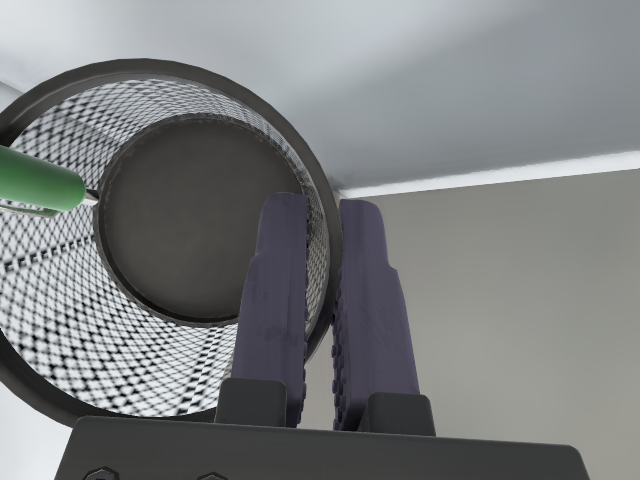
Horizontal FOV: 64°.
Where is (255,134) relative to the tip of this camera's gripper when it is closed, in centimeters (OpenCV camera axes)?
(-2.5, -3.6, 6.8)

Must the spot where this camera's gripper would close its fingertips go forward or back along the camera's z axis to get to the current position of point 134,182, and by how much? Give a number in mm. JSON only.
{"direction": "forward", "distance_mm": 66}

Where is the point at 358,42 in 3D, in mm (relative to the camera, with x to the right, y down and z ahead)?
(26, -132, 342)

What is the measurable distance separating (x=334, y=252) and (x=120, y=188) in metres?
0.119

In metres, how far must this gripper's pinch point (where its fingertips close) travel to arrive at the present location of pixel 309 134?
0.412

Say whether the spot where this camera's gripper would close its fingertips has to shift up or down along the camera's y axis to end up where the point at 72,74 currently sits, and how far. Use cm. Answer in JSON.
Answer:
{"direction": "up", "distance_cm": 2.8}

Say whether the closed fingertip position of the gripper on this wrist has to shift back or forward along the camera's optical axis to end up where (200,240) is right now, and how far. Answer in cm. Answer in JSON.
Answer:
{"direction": "forward", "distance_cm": 7.1}

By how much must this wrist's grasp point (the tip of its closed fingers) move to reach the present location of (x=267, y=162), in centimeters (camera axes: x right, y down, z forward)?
(-2.1, -2.6, 7.0)

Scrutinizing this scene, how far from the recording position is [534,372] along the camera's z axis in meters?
0.330

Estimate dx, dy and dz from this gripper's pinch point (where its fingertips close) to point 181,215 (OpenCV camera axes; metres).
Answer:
(-0.054, -0.005, 0.070)

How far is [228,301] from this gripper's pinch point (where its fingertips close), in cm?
8.9

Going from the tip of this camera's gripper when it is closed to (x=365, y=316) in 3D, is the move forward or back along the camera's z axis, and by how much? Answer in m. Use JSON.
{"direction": "back", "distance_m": 0.033}

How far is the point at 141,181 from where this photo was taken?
19.7 centimetres

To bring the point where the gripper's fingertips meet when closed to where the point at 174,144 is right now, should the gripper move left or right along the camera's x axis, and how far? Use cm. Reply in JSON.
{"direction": "left", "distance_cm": 5.6}

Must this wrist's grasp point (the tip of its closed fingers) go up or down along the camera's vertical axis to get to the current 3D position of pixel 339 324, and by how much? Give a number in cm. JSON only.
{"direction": "down", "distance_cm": 2.2}

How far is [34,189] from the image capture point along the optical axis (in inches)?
4.05

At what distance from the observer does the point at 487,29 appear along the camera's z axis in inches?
11.20

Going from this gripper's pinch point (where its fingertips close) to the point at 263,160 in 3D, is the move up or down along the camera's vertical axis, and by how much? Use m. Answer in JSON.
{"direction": "up", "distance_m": 0.026}

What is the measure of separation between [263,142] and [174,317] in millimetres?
76
